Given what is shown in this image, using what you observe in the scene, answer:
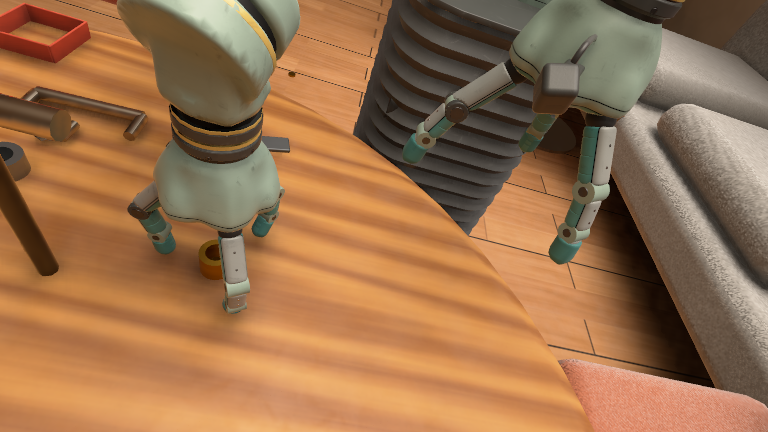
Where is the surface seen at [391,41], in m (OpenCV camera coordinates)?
(0.012, -0.290, 0.666)

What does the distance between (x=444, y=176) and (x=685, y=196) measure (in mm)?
1225

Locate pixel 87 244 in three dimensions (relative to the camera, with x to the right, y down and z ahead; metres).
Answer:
(-0.291, 0.028, 0.393)

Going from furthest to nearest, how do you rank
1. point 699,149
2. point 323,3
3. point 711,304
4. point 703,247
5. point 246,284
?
point 323,3, point 699,149, point 703,247, point 711,304, point 246,284

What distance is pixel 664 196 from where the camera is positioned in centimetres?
150.3

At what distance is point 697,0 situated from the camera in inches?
152.16

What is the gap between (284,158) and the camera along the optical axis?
21.70 inches

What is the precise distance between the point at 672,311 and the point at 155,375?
1.982m

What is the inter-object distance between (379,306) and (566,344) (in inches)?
48.58

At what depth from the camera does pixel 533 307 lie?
1.494 m

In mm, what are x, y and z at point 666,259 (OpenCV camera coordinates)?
(1002, 154, 1422)

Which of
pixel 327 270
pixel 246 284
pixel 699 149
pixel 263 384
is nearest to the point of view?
pixel 246 284

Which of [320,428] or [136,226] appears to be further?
[136,226]

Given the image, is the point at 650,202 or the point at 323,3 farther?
the point at 323,3

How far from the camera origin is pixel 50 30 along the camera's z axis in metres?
0.588

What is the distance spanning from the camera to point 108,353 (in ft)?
1.105

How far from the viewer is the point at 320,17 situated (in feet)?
8.488

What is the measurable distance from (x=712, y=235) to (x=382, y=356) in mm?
1446

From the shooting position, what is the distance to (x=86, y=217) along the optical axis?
0.411 meters

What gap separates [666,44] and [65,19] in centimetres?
263.9

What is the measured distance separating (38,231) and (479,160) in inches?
23.79

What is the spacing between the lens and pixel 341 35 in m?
2.505

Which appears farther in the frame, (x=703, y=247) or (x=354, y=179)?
(x=703, y=247)
